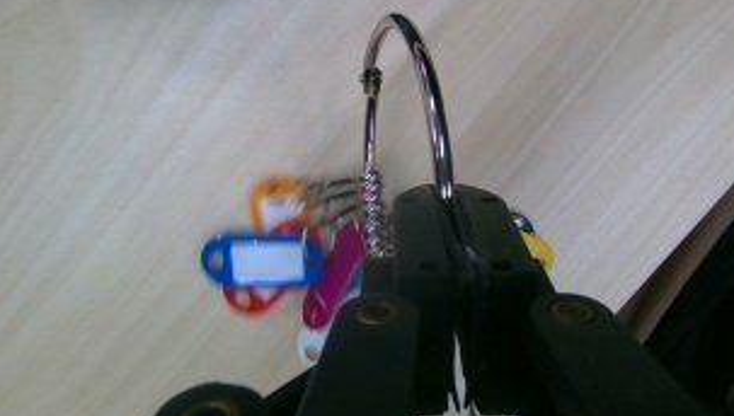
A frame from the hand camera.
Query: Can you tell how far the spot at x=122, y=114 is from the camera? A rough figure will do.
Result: About 20 cm
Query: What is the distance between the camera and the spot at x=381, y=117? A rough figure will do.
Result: About 21 cm
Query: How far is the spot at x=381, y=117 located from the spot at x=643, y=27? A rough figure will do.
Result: About 11 cm
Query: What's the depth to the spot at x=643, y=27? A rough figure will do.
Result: About 21 cm
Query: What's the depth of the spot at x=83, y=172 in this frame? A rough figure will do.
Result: About 21 cm
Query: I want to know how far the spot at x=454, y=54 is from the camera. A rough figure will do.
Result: About 20 cm
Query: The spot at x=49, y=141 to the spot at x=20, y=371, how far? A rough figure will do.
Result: About 10 cm
